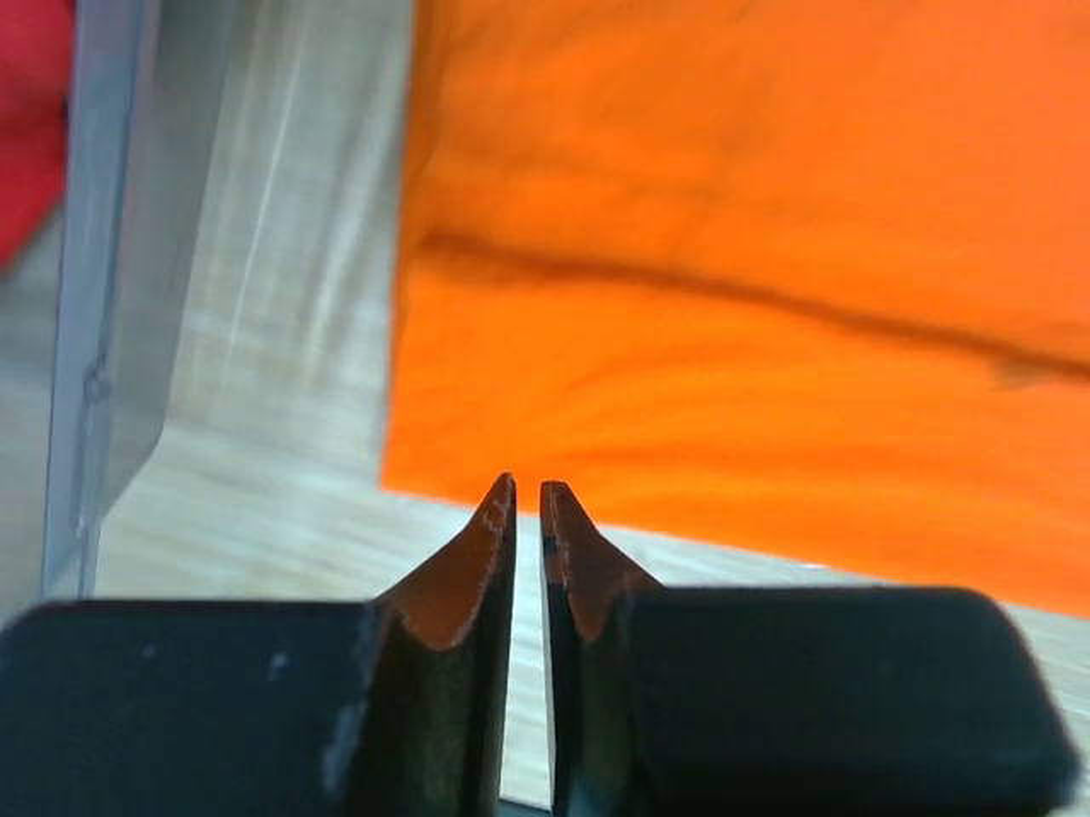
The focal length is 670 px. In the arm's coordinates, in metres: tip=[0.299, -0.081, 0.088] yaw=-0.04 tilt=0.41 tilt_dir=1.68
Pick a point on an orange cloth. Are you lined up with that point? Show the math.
Orange cloth: at (743, 276)
Spot straight below the gripper: (548, 363)
Error right in the picture ~ 0.057 m
Error up in the picture ~ 0.031 m
Picture right, in the arm's axes = (cos(yaw), sin(yaw)) = (cos(-0.04), sin(-0.04)) = (0.999, -0.040)
Picture up, in the arm's axes = (-sin(yaw), cos(yaw)) = (0.040, 0.999)
Move = error right * picture right + error up * picture up = 0.057 * (0.999, -0.040) + 0.031 * (0.040, 0.999) = (0.058, 0.029) m
New position = tip + move = (0.299, -0.081) + (0.058, 0.029) = (0.357, -0.052) m
Length of the move = sqrt(0.058**2 + 0.029**2) = 0.065 m
Lined up (within 0.02 m)? 0.065 >= 0.02, so no
